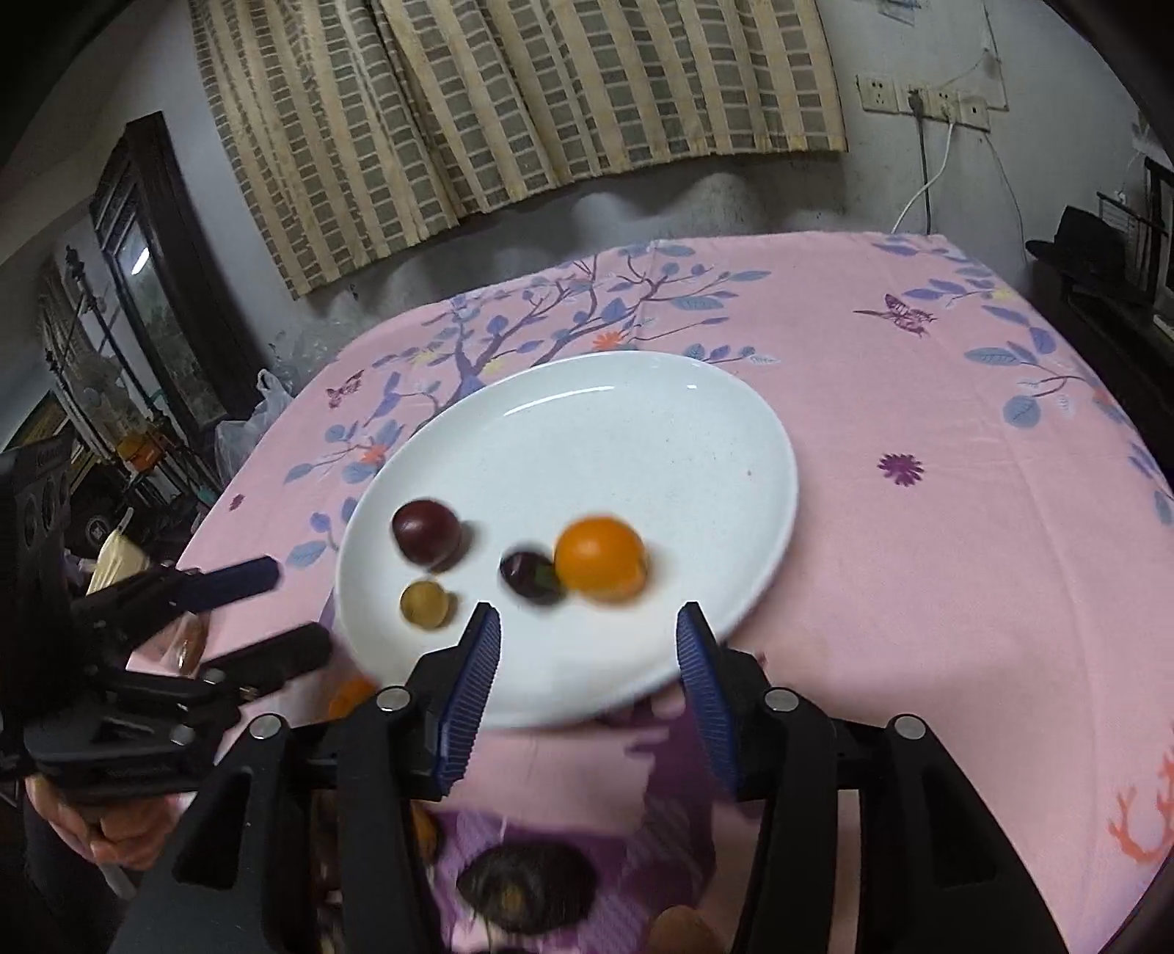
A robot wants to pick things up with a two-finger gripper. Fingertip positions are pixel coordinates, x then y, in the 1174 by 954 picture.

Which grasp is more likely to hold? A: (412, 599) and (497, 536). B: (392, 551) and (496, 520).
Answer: B

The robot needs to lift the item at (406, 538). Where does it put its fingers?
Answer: [[387, 574], [497, 521]]

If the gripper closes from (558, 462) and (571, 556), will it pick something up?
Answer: No

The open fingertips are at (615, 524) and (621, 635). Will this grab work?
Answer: Yes

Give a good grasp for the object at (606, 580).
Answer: [[596, 639], [640, 522]]

